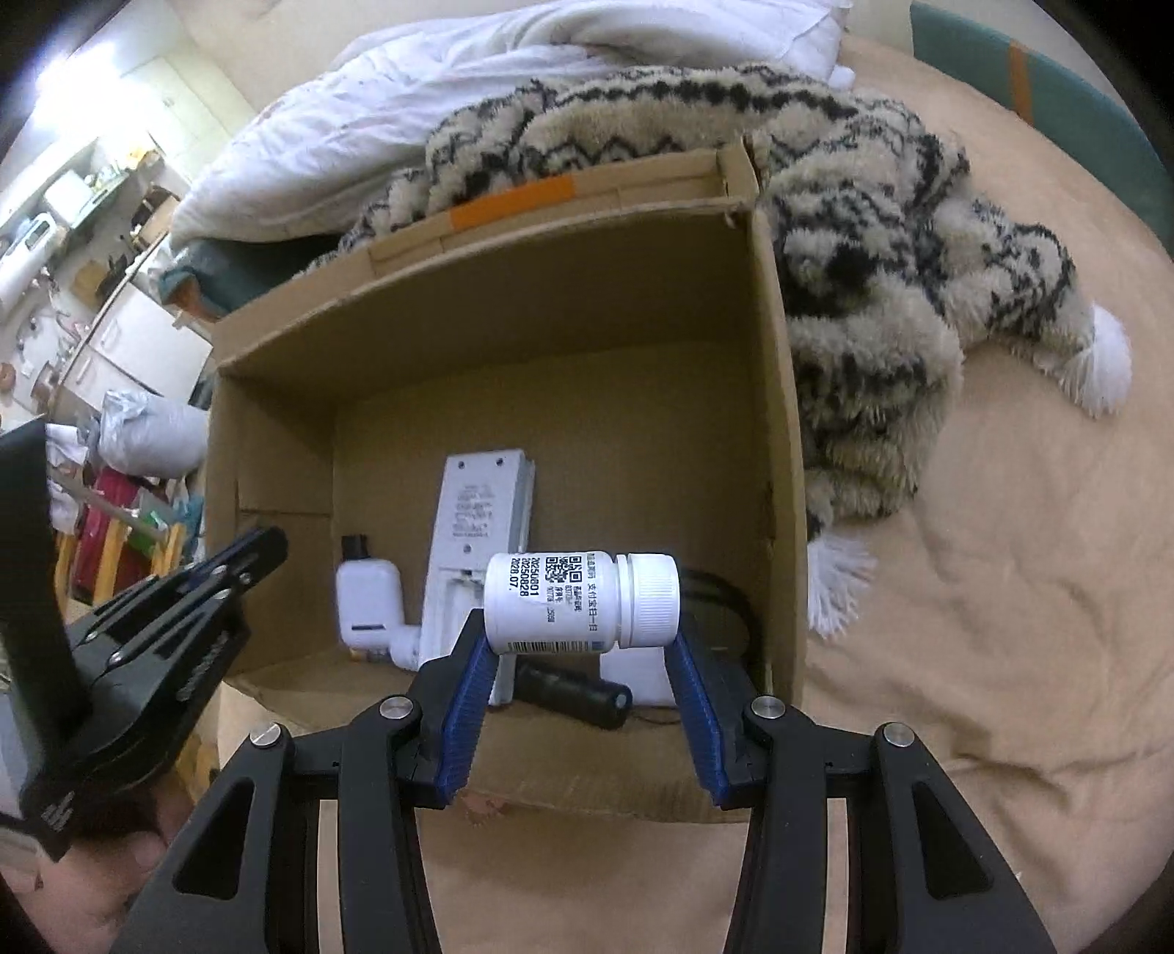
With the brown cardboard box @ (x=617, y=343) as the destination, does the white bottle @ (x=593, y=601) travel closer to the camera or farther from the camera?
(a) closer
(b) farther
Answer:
b
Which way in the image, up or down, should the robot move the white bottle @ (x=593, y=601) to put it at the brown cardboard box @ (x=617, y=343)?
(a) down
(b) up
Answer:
b
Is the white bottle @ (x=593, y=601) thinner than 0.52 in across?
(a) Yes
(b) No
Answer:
b
